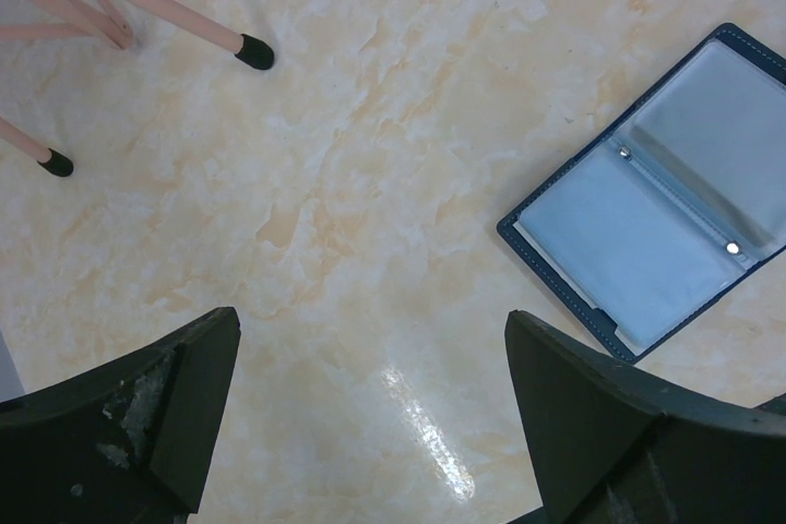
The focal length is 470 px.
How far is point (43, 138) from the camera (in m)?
0.450
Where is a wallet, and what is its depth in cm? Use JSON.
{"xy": [682, 199], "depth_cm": 23.8}
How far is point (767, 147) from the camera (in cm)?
22.3
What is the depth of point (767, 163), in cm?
22.3
